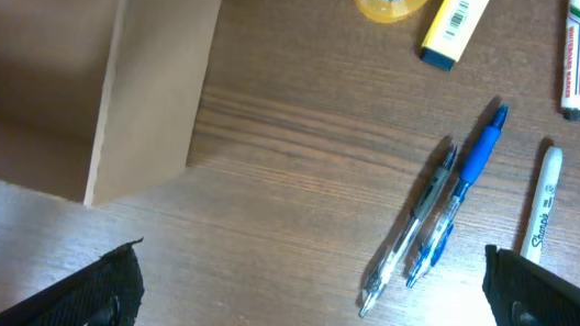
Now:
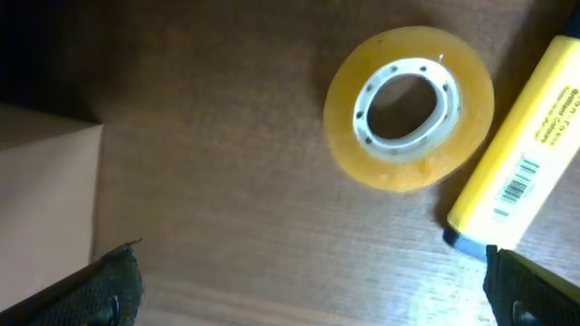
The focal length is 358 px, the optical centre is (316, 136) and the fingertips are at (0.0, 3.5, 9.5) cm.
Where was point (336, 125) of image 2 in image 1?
out of view
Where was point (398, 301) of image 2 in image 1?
[392, 108]
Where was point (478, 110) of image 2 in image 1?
out of view
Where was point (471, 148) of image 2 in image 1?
out of view
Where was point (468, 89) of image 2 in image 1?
out of view
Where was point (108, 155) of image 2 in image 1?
[223, 14]
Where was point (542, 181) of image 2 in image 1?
[472, 13]
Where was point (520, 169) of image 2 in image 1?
[458, 6]
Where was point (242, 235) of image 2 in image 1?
[297, 64]
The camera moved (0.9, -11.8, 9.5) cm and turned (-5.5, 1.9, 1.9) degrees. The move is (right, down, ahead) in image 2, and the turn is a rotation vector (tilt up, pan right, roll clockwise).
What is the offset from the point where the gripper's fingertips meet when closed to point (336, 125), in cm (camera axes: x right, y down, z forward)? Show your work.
In image 1: out of view, so can't triangulate
Depth by eye ≈ 12.2 cm
Right of the camera = (x - centre x) × depth / focal length = (336 - 316) × 12.2 / 358 = 0.7 cm
Down from the camera = (y - centre y) × depth / focal length = (125 - 136) × 12.2 / 358 = -0.4 cm
Offset = (right, down, depth) - fingertips = (0.7, -0.4, 12.2) - (0.0, 3.5, 9.5) = (0.7, -3.9, 2.7) cm
Between the fingers? no
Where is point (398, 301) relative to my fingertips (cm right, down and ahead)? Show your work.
In image 1: (392, 108)
Lens distortion: small
Corrected for the turn = (392, 108) rotated by (5.5, -1.9, -1.9) degrees = (379, 71)
Shift in y = 71 - 301 = -230 px
Pixels from centre = 71 - 136 = -65 px
Depth = (focal length × move down - pixels from centre × move ahead) / shift = (358 × (-11.8) - (-65) × 9.5) / (-230) = (-4224.4 - (-617.5)) / (-230) = -3606.9 / (-230) = 15.7 cm
Right of the camera = (x - centre x) × depth / focal length = (398 - 316) × 15.7 / 358 = 3.6 cm
Down from the camera = (y - centre y) × depth / focal length = (301 - 136) × 15.7 / 358 = 7.2 cm
Offset = (right, down, depth) - fingertips = (3.6, 7.2, 15.7) - (0.0, 3.5, 9.5) = (3.6, 3.7, 6.2) cm
Between the fingers? no
